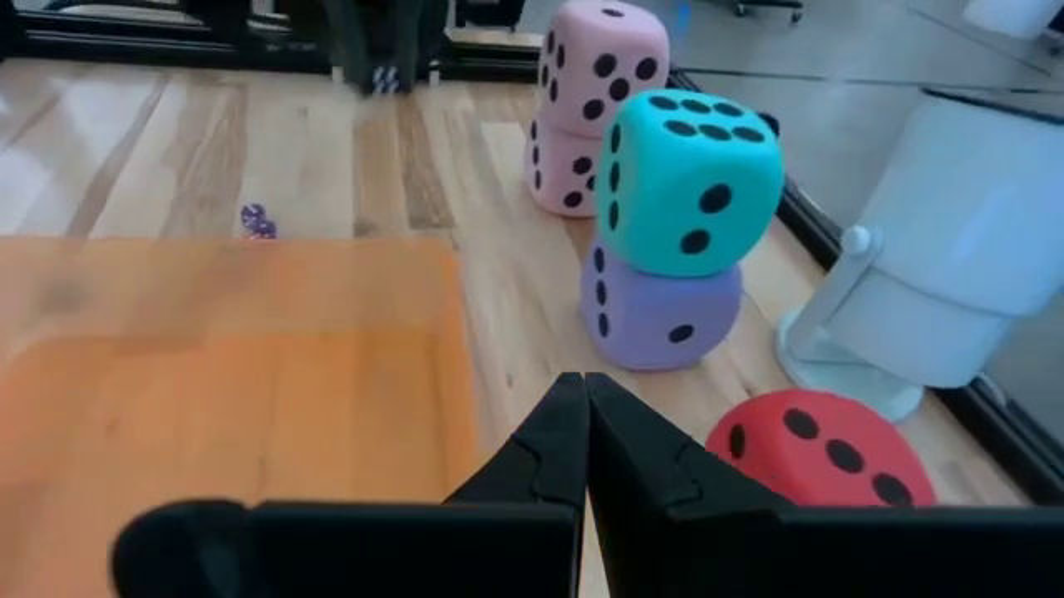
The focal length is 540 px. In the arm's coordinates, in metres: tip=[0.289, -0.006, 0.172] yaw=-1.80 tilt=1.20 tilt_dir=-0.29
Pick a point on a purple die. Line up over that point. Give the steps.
Purple die: at (660, 311)
Spot straight below the gripper: below the picture
Error right in the picture ≈ 0.085 m
Error up in the picture ≈ 0.168 m
Picture right, in the arm's axes = (cos(yaw), sin(yaw)) = (cos(-1.80), sin(-1.80)) = (-0.227, -0.974)
Picture up, in the arm's axes = (-sin(yaw), cos(yaw)) = (0.974, -0.227)
Move = error right × picture right + error up × picture up = 0.085 × (-0.227, -0.974) + 0.168 × (0.974, -0.227) = (0.144, -0.121) m
Goal = tip + move = (0.289, -0.006) + (0.144, -0.121) = (0.433, -0.127) m
Length of the move = √(0.144² + (-0.121)²) = 0.188 m
Lined up before the move (within 0.02 m)? 0.188 ≥ 0.02, so no
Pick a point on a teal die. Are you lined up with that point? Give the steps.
Teal die: at (690, 158)
Spot straight below the gripper: below the picture
Error right in the picture ≈ 0.070 m
Error up in the picture ≈ 0.171 m
Picture right, in the arm's axes = (cos(yaw), sin(yaw)) = (cos(-1.80), sin(-1.80)) = (-0.227, -0.974)
Picture up, in the arm's axes = (-sin(yaw), cos(yaw)) = (0.974, -0.227)
Move = error right × picture right + error up × picture up = 0.070 × (-0.227, -0.974) + 0.171 × (0.974, -0.227) = (0.151, -0.107) m
Goal = tip + move = (0.289, -0.006) + (0.151, -0.107) = (0.440, -0.113) m
Length of the move = √(0.151² + (-0.107)²) = 0.185 m
Lined up (within 0.02 m)? 0.185 ≥ 0.02, so no
